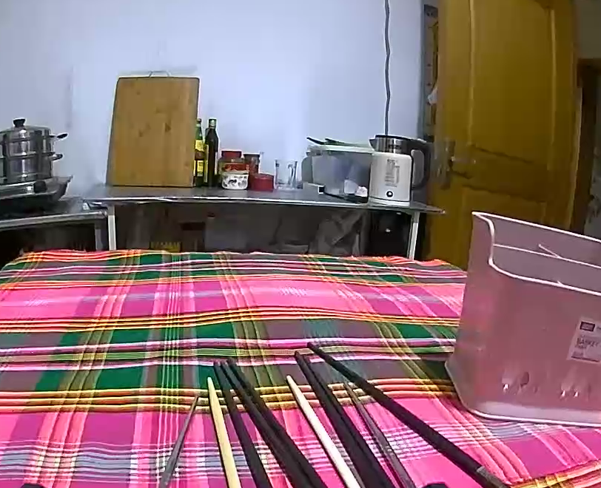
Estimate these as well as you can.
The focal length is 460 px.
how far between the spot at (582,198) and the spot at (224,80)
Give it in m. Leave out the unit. 2.85
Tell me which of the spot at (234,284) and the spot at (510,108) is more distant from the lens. spot at (510,108)
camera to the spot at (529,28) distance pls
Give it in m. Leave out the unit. 1.67
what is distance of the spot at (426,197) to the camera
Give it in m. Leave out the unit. 1.65
